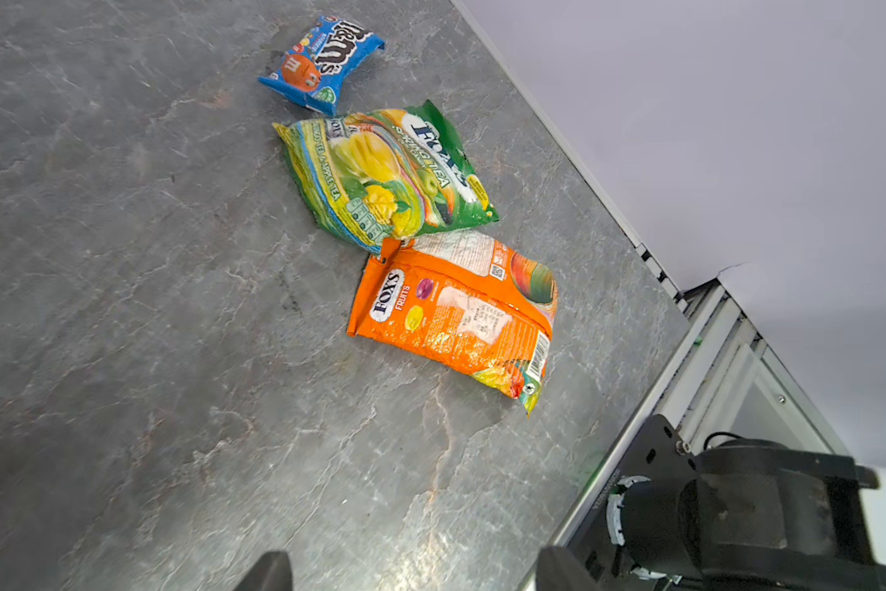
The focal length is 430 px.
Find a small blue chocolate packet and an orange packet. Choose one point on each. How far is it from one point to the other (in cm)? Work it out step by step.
Small blue chocolate packet: at (338, 45), depth ≈ 35.0 cm
Orange packet: at (456, 300), depth ≈ 31.3 cm
Offset in the image plane ≈ 22.0 cm
Depth offset = 35.0 − 31.3 = 3.7 cm
Straight-line distance = √(offset in the image plane² + depth offset²) = √(22.0² + 3.7²) = 22.3 cm
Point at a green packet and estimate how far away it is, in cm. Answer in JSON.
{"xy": [384, 174], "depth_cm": 31.0}
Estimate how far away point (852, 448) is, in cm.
50.9
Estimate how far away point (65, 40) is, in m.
0.294
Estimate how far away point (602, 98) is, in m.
0.499
